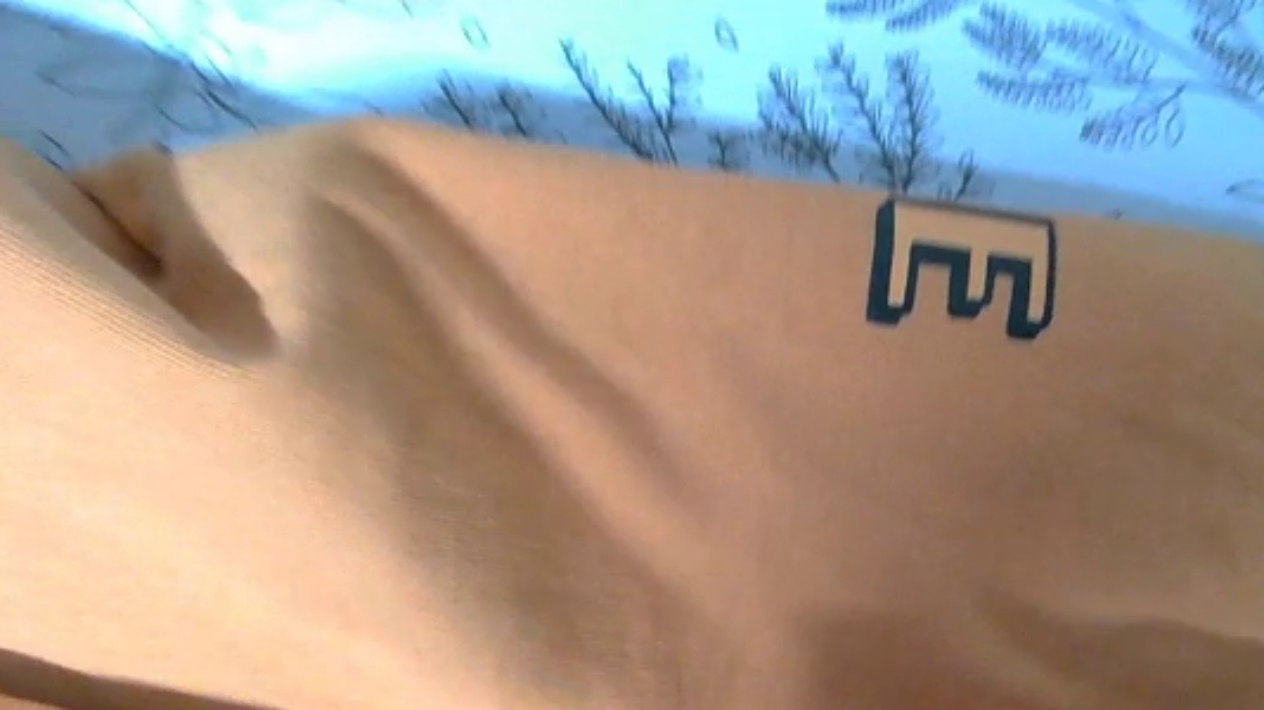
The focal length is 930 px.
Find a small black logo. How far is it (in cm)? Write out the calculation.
Position in the image: (919, 235)
Endpoints: (871, 260), (1055, 279)
Size in pixels = sqrt((1055 - 871)^2 + (279 - 260)^2) = 185 px
True size: about 2.6 cm
Depth = focal length * true size / size in pixels = 930 * 2.6 / 185 = 13.1 cm
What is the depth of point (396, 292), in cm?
11.4
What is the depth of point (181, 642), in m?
0.13
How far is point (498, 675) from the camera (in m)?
0.12
